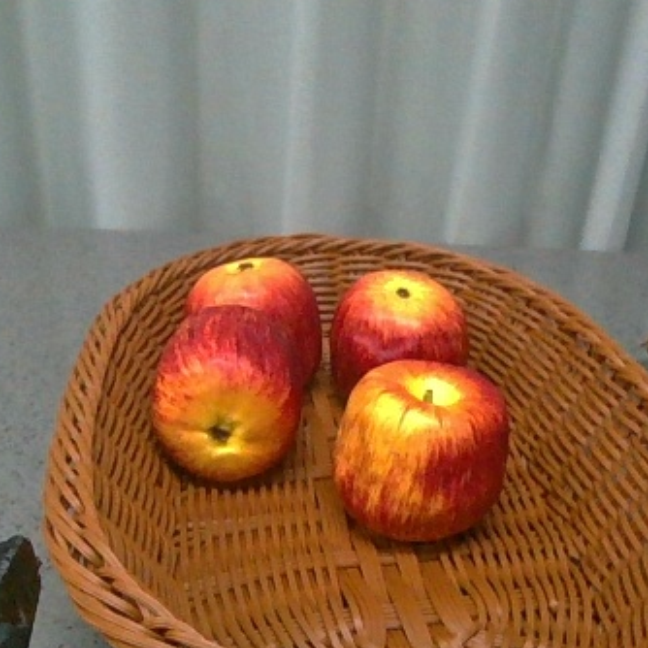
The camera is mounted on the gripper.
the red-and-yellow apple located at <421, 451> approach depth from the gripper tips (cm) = 15.1
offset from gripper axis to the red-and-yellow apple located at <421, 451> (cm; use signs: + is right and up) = [+4.2, -9.0]
